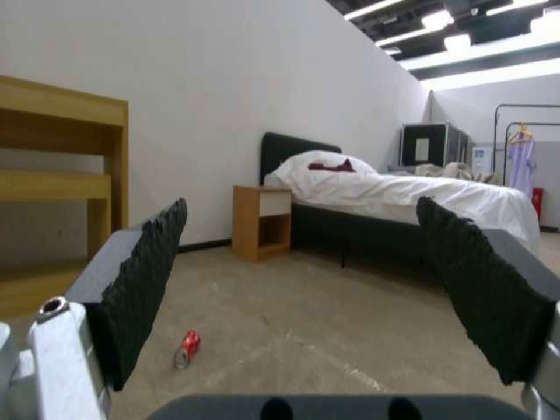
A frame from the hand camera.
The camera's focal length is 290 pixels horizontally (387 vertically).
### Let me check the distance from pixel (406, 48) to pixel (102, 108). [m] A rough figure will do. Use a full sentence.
The vector from pixel (406, 48) to pixel (102, 108) has a length of 8.2 metres.

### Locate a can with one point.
(188, 347)

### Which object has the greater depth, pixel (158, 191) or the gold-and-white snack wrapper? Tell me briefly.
I can't see the gold-and-white snack wrapper here.

